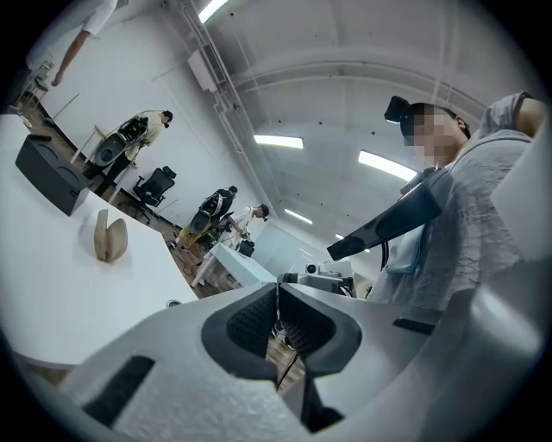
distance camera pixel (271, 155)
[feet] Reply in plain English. In this image, the depth of pixel (271, 155) is roughly 12.6 feet.
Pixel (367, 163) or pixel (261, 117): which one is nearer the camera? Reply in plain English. Between pixel (367, 163) and pixel (261, 117), the lens is nearest to pixel (367, 163).
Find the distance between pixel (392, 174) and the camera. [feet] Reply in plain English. Pixel (392, 174) has a depth from the camera of 4.7 feet.
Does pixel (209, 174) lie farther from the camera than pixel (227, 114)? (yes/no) yes
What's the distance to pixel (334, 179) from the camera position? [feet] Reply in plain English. Pixel (334, 179) sits 10.6 feet from the camera.
